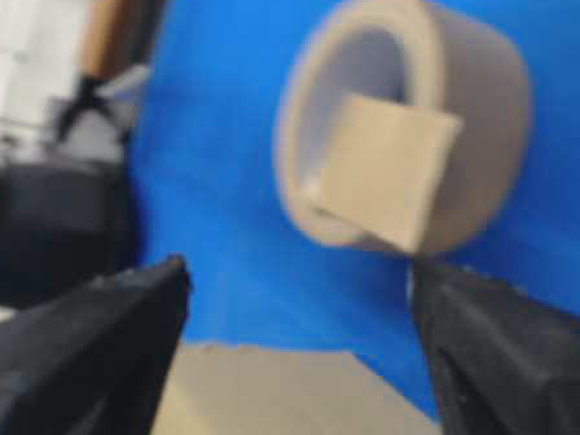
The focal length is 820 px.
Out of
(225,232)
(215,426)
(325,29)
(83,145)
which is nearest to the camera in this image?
(215,426)

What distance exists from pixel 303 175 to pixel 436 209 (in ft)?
0.24

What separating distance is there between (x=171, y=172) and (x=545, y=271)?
0.35 metres

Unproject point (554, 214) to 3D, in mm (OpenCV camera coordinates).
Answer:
(94, -1, 294)

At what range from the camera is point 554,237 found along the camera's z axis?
0.956 ft

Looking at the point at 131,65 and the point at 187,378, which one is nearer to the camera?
the point at 187,378

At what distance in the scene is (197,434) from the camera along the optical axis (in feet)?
0.87

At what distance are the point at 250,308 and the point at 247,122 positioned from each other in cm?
11.9

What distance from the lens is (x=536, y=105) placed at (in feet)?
1.02

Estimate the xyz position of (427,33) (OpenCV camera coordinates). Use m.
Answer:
(0.050, -0.067, 0.301)

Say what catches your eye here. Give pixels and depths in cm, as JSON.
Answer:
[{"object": "tape", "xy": [488, 135], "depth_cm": 30.3}]

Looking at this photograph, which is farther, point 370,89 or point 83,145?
point 83,145

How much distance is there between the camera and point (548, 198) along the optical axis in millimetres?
298

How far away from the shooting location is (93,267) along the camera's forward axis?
62.7cm

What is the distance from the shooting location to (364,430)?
0.958 feet

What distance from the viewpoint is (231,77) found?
1.773 ft

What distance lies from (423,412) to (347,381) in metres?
0.03

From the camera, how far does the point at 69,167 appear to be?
2.107 ft
